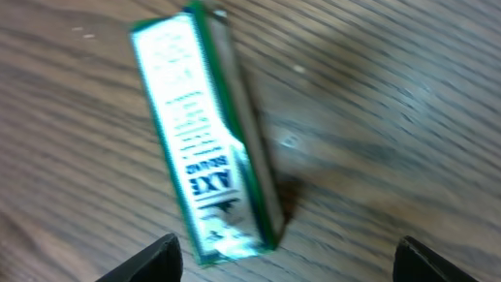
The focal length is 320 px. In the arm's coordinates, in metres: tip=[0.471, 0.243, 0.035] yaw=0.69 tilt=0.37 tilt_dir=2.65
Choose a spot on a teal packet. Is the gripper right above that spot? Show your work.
Teal packet: at (199, 101)
Spot straight below the gripper: (299, 211)
Gap right in the picture ≈ -0.033 m
Gap up in the picture ≈ 0.045 m
Picture right, in the arm's axes = (cos(yaw), sin(yaw)) = (cos(0.69), sin(0.69)) = (0.771, 0.637)
Picture up, in the arm's axes = (-sin(yaw), cos(yaw)) = (-0.637, 0.771)
Move = gap right * picture right + gap up * picture up = -0.033 * (0.771, 0.637) + 0.045 * (-0.637, 0.771) = (-0.054, 0.014) m
Target = tip + move = (0.471, 0.243) + (-0.054, 0.014) = (0.417, 0.257) m
Length of the move = sqrt((-0.054)^2 + 0.014^2) = 0.056 m
Lined up (within 0.02 m)? 0.056 >= 0.02, so no
